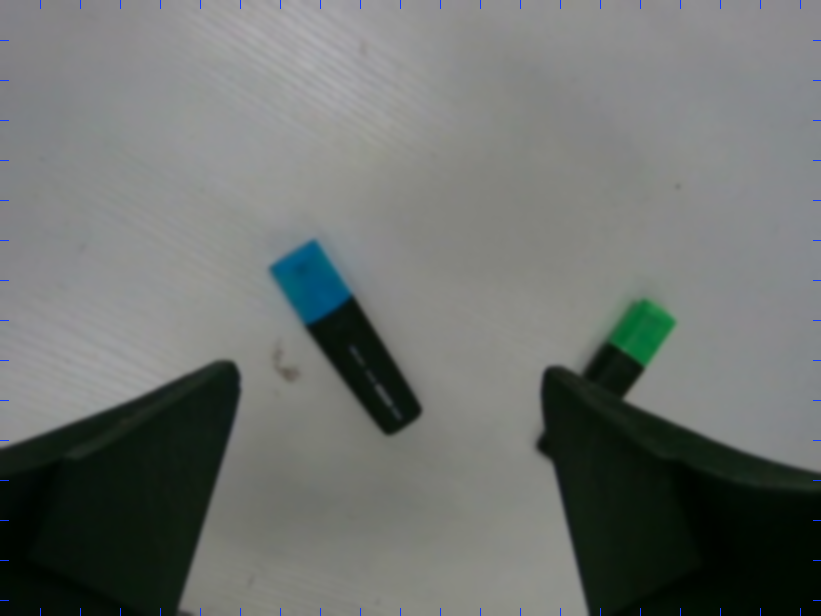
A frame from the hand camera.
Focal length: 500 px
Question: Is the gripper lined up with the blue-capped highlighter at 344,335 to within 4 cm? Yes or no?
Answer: No.

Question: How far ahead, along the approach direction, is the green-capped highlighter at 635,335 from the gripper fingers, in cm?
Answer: 8.6

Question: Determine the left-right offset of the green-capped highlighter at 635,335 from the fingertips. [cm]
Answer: right by 13.2

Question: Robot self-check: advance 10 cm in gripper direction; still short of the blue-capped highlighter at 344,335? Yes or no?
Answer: No.

